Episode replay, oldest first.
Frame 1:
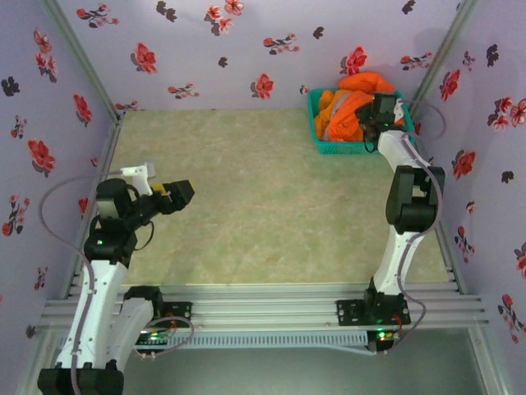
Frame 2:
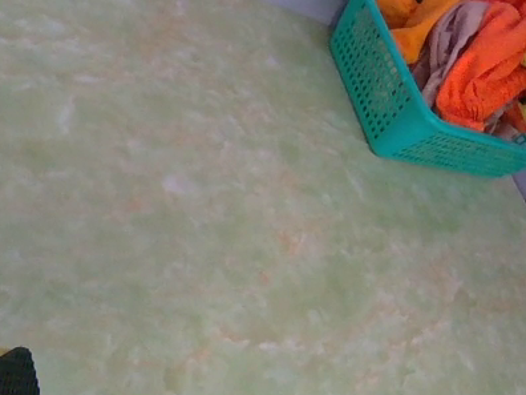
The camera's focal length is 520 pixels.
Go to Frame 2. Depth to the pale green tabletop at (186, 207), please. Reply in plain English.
Around 430 millimetres.
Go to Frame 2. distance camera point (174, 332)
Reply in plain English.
Approximately 368 millimetres.
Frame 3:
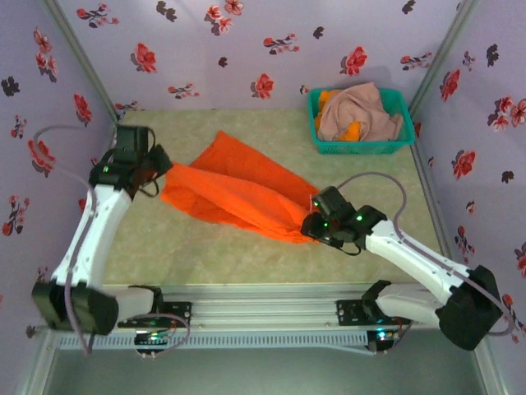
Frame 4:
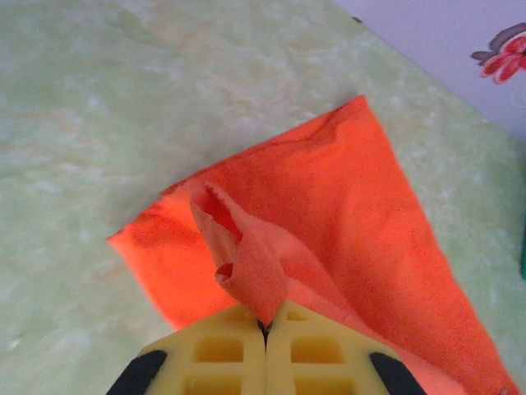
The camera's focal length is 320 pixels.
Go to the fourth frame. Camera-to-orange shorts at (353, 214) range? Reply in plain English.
401 millimetres from the camera.
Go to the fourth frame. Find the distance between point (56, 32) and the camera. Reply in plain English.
Its depth is about 318 millimetres.
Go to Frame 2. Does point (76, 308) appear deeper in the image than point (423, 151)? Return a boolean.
False
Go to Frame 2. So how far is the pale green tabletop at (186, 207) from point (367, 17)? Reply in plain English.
My estimate is 349 millimetres.
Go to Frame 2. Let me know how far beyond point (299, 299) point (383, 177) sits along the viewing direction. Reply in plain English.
Roughly 171 millimetres farther from the camera.
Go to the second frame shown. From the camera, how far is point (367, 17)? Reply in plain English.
The depth is 619 millimetres.
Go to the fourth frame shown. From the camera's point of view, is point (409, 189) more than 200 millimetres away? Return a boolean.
True
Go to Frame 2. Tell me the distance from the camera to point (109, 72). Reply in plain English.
About 460 millimetres from the camera.
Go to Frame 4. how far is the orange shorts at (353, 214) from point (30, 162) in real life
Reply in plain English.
Close to 345 millimetres.
